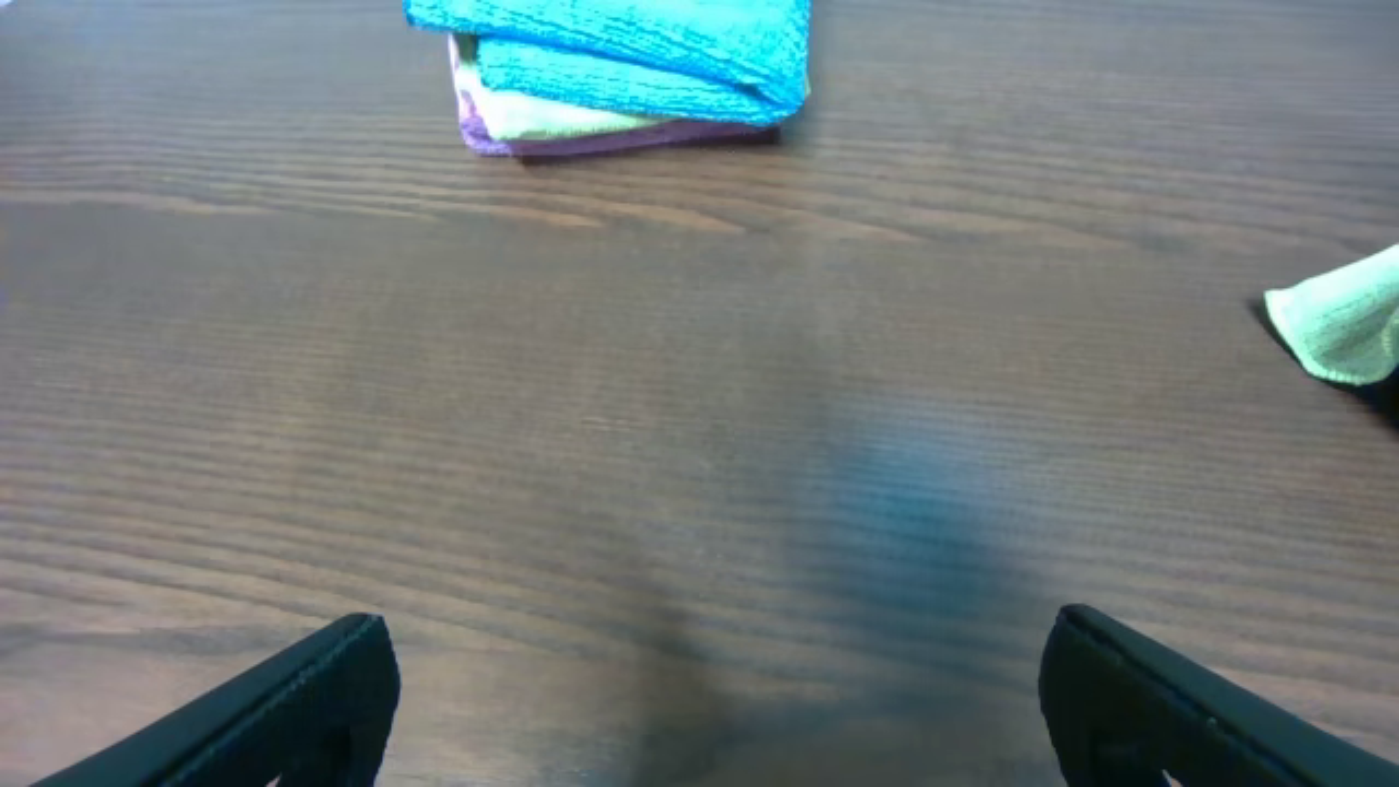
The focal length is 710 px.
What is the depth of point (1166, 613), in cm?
19.8
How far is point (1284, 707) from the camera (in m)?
0.181
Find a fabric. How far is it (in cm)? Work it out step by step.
Pixel: (678, 57)
Edge pixels: (477, 62), (805, 62)
Size in the image = 805 - 477 = 328 px
Real size ≈ 13.3 cm
Depth = focal length · real size / size in the image = 710 · 13.3 / 328 = 28.8 cm
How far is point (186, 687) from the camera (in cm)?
19.7
